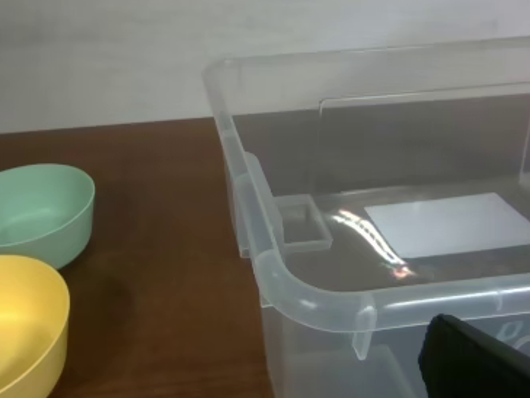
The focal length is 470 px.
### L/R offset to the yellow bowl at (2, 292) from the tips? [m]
Left 0.135 m.

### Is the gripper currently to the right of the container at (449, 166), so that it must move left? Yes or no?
No.

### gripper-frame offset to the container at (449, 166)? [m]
Right 0.228 m, down 0.112 m and forward 0.325 m.

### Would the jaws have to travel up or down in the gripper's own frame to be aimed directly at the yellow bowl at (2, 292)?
Down.

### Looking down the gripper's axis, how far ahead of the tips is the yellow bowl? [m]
0.179 m.

